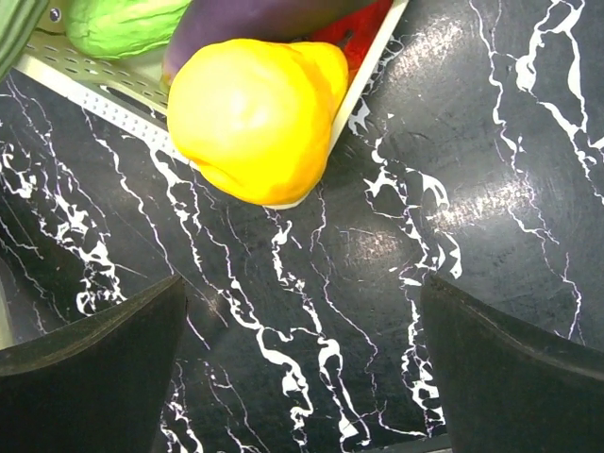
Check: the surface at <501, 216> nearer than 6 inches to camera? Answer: No
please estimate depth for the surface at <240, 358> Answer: Around 13.7 inches
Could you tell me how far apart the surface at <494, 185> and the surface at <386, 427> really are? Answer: Around 8.4 inches
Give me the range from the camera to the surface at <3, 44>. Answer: Around 8.2 inches
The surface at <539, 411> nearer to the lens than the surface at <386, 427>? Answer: Yes
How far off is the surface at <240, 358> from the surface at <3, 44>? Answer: Around 10.5 inches
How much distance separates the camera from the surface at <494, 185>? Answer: Around 10.7 inches
